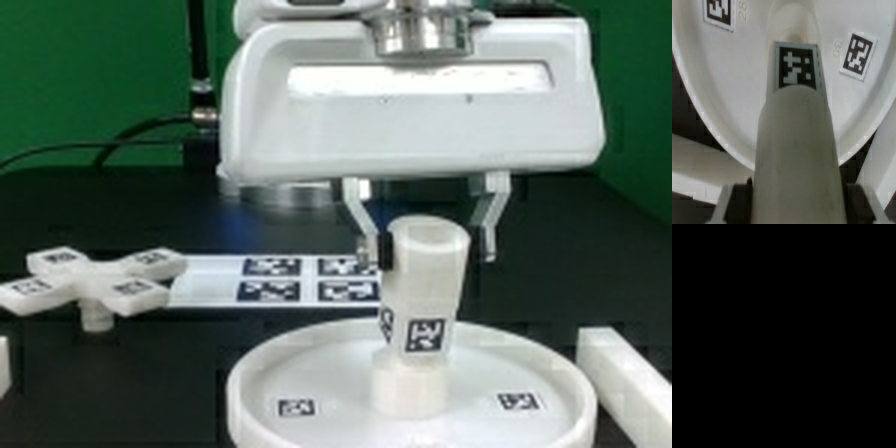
Operator: How far into the scene is the post at (797, 130), counting from the camera, in mm? No need to be exact. Return JSON.
Robot: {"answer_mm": 75}
Operator: Note to self: check how much farther the disc at (732, 90) is from the camera than the point at (802, 165). Give it in mm. No need to be exact. Return JSON.
Robot: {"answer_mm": 94}
Operator: what depth is the point at (880, 47) at
Give it in mm. No need to be exact. Return JSON.
Robot: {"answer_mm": 145}
Operator: Compute the depth of the point at (758, 11) in camera coordinates. Give it in mm. No need to be exact. Return JSON.
Robot: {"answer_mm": 135}
Operator: What's the spatial distance between the disc at (732, 90) and the post at (797, 130), in mm? No need to be exact. Return JSON.
Robot: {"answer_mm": 108}
Operator: Depth of the point at (824, 65) from the viewer, in mm? No need to be exact. Return JSON.
Robot: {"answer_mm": 152}
